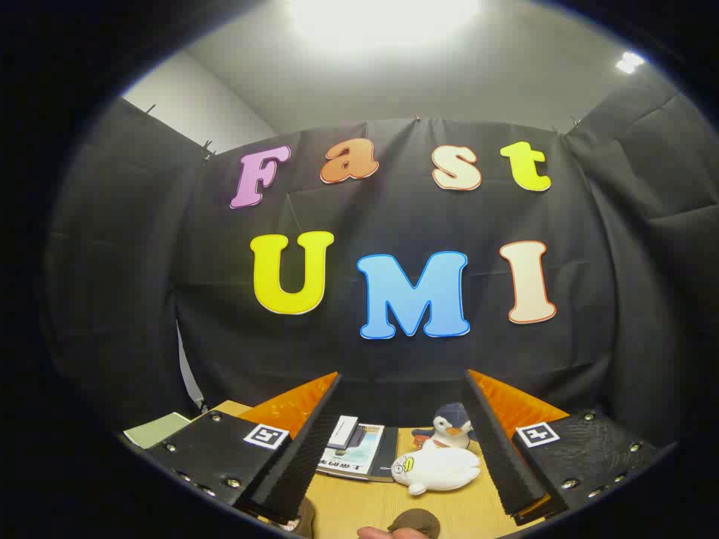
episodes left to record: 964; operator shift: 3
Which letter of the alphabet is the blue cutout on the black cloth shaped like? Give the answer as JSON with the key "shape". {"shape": "letter M"}
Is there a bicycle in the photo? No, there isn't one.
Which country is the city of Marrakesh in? Morocco
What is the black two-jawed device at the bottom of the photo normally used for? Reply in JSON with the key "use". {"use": "gripping and picking up objects"}
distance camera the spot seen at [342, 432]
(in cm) The depth is 50.8cm.
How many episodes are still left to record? 964 episodes
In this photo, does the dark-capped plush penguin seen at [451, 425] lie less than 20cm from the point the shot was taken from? no
